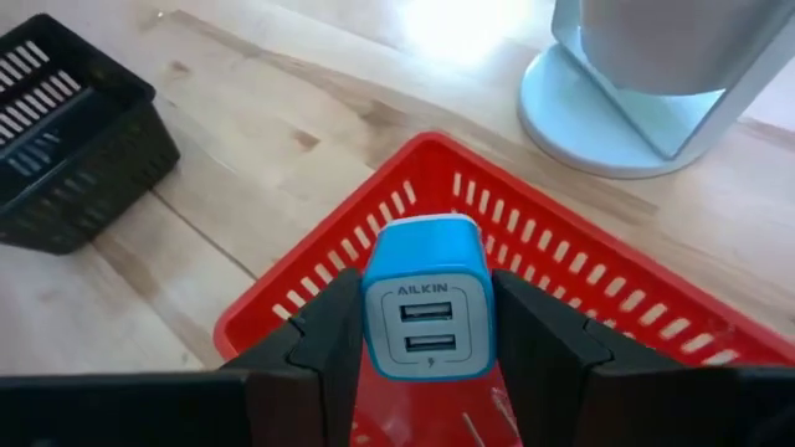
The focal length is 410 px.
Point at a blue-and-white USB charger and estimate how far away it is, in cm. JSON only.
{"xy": [429, 293], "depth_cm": 9.4}
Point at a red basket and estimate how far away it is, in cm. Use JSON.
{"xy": [537, 252], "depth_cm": 15.8}
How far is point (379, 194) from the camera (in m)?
0.159
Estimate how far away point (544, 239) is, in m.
0.164
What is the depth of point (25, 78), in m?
0.277
